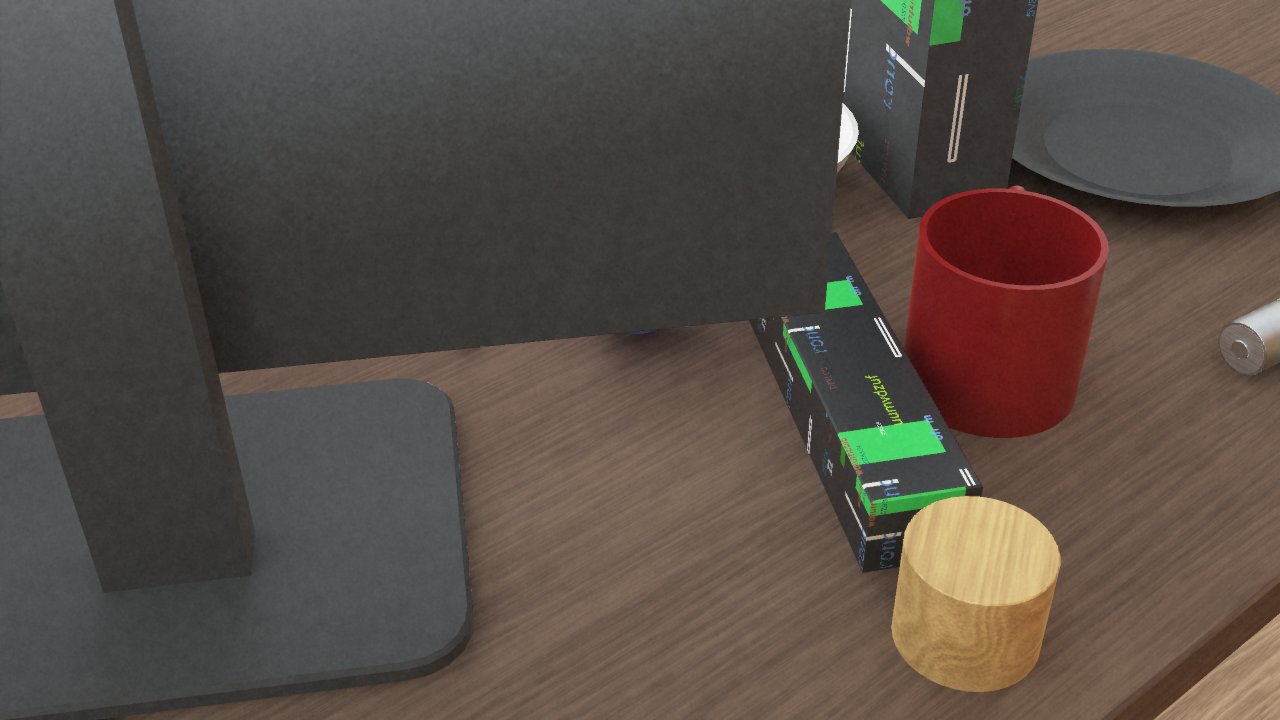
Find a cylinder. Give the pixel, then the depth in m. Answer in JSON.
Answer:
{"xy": [974, 593], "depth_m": 0.507}

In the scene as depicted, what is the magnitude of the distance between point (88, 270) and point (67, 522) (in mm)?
157

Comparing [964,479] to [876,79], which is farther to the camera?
[876,79]

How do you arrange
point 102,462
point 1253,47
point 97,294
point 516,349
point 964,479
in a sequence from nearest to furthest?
1. point 97,294
2. point 102,462
3. point 964,479
4. point 516,349
5. point 1253,47

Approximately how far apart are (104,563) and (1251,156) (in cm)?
62.7

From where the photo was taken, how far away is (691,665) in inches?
21.33

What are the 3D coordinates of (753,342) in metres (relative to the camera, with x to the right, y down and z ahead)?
(0.054, -0.008, 0.697)

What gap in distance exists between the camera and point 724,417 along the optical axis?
654 mm

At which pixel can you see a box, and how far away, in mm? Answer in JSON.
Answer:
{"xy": [864, 415], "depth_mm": 594}

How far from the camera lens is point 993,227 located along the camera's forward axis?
26.14 inches

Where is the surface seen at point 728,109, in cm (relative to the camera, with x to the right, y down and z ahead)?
(3.0, -8.6, 50.5)

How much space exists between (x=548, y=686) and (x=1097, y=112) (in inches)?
20.41

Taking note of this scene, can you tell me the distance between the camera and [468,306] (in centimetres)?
53.8

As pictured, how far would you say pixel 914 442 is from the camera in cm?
58.1

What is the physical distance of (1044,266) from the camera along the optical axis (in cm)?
66.5

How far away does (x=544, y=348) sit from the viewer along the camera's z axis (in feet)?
2.278

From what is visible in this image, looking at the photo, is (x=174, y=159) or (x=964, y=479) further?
(x=964, y=479)

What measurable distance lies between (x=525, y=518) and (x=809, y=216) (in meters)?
0.173

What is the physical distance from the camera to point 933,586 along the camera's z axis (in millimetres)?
510
